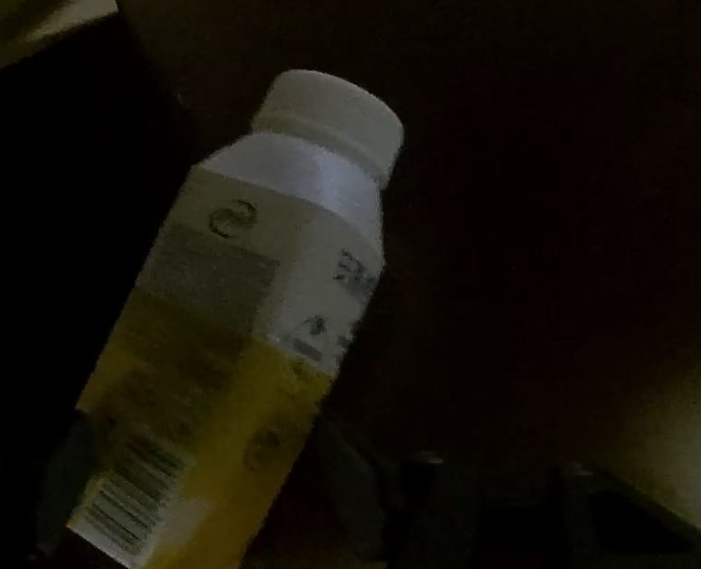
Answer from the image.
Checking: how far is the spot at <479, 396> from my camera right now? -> 8.9 inches or so.
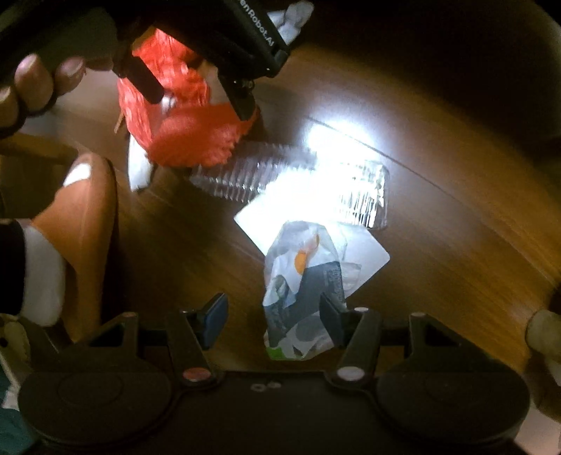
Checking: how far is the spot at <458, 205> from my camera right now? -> 7.9 inches or so.
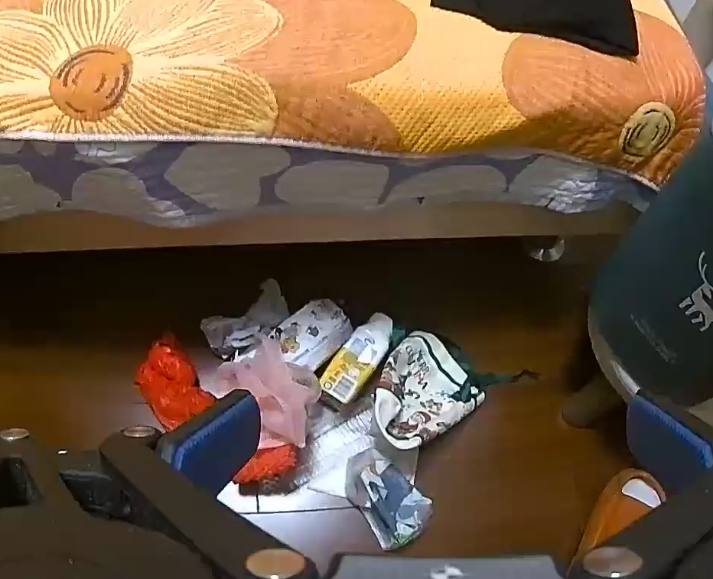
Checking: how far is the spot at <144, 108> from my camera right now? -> 17.6 inches or so.
